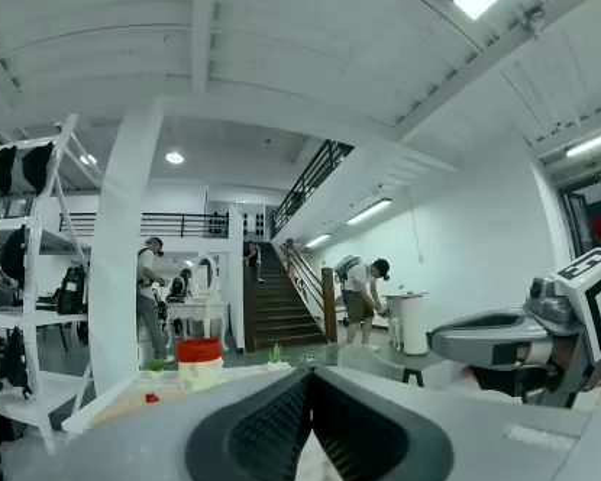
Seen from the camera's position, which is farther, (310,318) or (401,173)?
(310,318)

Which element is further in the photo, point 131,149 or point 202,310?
point 202,310

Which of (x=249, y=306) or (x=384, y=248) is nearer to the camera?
(x=249, y=306)

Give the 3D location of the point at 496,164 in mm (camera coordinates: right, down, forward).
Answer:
(2431, -1013, 2132)

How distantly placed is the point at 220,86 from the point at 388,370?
2.490 meters

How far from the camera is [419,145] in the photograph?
2.336 meters

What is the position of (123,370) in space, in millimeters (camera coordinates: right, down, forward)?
(-1054, 740, 952)

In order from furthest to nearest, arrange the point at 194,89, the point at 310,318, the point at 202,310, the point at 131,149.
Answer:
the point at 310,318, the point at 202,310, the point at 194,89, the point at 131,149

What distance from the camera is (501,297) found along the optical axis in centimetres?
201.9

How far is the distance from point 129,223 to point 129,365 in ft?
2.938

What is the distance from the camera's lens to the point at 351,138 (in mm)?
2150

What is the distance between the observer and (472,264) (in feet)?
8.000

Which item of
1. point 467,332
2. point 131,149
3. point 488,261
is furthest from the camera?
point 488,261

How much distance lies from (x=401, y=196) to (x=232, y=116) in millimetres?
3105

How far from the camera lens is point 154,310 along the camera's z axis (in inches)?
97.41

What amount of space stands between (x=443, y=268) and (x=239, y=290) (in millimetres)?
3061

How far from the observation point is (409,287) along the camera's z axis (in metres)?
3.439

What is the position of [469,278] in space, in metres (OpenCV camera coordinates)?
(2.286, 0.480, 2.464)

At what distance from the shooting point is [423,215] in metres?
3.257

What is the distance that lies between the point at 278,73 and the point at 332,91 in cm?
51.9

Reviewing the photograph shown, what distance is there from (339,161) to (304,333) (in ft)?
10.244

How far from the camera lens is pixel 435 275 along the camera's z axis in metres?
2.988

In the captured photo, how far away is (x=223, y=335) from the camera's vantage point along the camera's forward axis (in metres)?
3.109
